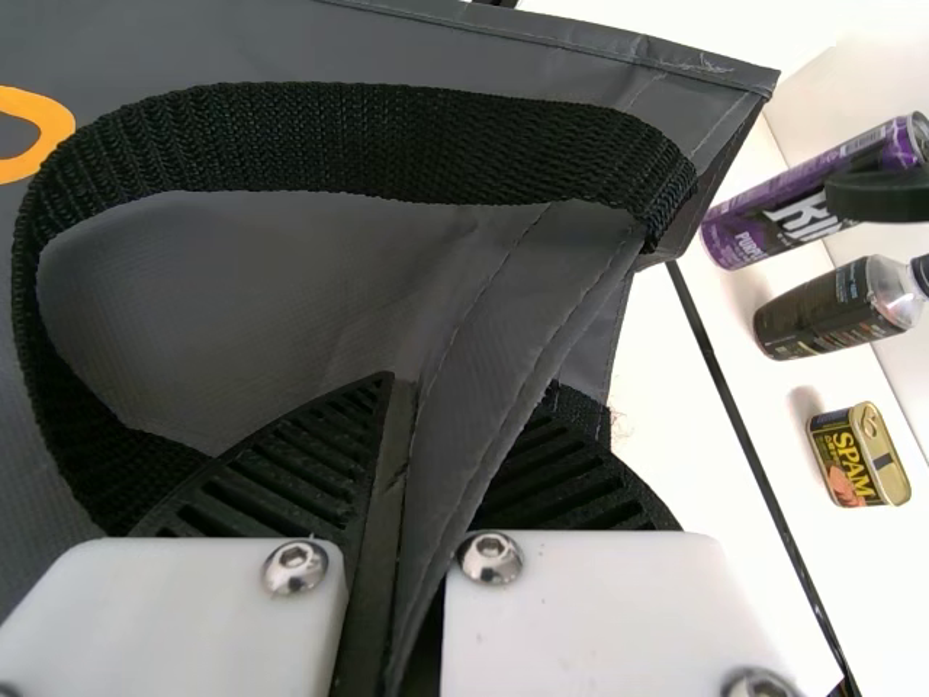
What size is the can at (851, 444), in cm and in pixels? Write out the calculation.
True size ~ 9.3 cm
Opposite edges: (838, 410), (876, 504)
Size in the image = sqrt((876 - 838)**2 + (504 - 410)**2) = 101 px
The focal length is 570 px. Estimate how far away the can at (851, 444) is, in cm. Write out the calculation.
Depth = focal length * true size / size in the image = 570 * 9.3 / 101 = 52.5 cm
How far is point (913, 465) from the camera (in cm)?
66.4
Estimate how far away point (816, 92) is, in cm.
69.4
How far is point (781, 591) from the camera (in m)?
0.494
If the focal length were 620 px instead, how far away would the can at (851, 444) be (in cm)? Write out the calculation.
Depth = focal length * true size / size in the image = 620 * 9.3 / 101 = 57.1 cm
